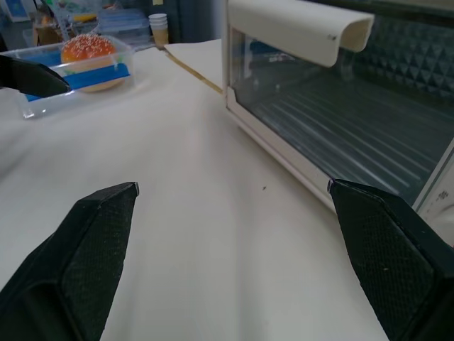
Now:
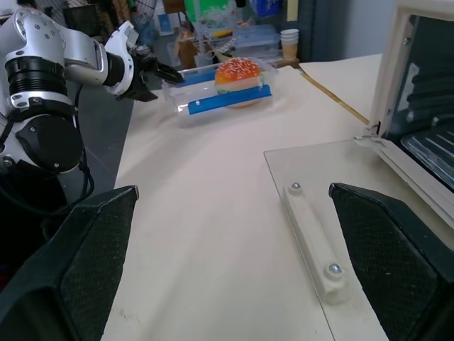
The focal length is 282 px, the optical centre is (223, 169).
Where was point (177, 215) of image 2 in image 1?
[14, 221]
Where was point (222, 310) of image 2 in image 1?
hidden
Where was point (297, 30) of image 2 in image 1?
[165, 15]
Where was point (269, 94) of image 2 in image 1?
[128, 74]
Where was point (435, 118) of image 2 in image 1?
[278, 85]
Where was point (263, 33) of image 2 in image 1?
[131, 17]
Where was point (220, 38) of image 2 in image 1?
[85, 23]
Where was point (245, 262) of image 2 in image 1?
hidden
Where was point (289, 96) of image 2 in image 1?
[153, 77]
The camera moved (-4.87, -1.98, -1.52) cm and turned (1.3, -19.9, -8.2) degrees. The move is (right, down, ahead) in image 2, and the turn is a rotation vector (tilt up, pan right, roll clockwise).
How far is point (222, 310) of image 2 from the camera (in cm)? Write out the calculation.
Same point in image 1: hidden, so can't triangulate
Estimated depth ≈ 23.0 cm
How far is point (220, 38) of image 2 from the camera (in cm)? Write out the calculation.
Same point in image 1: (85, 23)
Lens distortion: small
Corrected for the turn = (85, 23) rotated by (-1.3, 19.9, 8.2) degrees = (212, 33)
Disparity in x = 212 − 220 = -8 px, too small to triangulate
Estimated depth ≈ 139.3 cm
